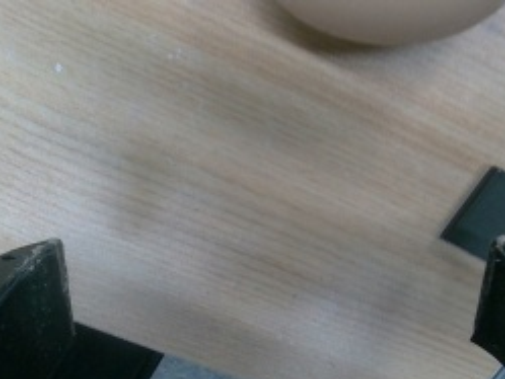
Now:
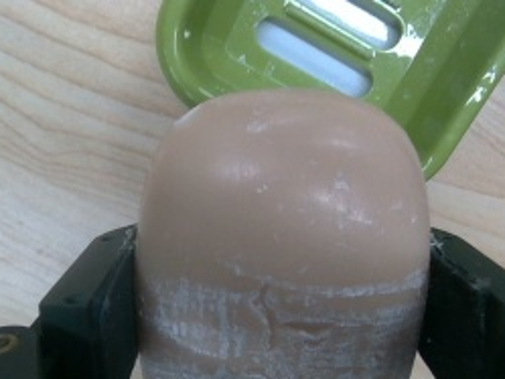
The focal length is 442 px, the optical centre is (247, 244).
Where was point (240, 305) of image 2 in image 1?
moved
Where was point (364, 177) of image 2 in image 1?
moved
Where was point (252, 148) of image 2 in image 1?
moved
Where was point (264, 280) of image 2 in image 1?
moved
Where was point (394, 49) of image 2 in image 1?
out of view
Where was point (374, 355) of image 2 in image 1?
moved
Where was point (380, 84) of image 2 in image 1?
out of view
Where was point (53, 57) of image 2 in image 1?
out of view
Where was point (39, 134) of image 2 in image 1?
out of view
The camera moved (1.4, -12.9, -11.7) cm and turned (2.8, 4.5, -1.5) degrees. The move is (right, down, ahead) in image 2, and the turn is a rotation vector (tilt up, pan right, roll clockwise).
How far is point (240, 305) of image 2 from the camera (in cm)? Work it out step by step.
Same point in image 1: it moved, so can't triangulate
Depth by eye ≈ 7.3 cm
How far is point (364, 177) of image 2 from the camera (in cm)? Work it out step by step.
Same point in image 1: it moved, so can't triangulate
Depth by eye ≈ 7.0 cm
